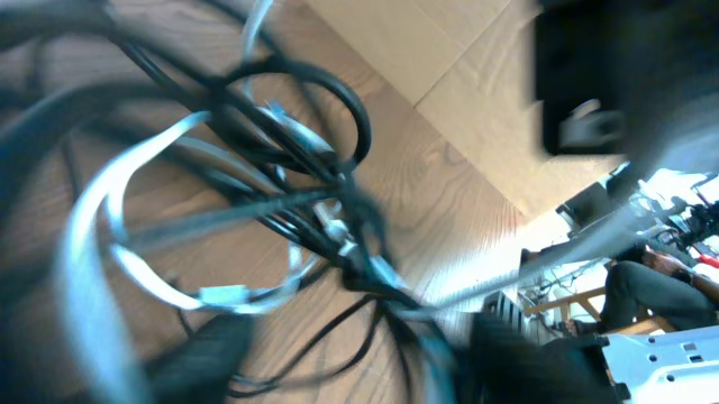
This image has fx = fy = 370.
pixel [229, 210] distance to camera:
40.5 cm
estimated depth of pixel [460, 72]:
81.4 cm
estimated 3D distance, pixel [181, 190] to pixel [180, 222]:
4.1 cm
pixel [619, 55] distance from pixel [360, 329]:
37.1 cm
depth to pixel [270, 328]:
35.4 cm
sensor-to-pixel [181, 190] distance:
38.4 cm
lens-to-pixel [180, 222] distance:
36.2 cm
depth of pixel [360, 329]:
41.5 cm
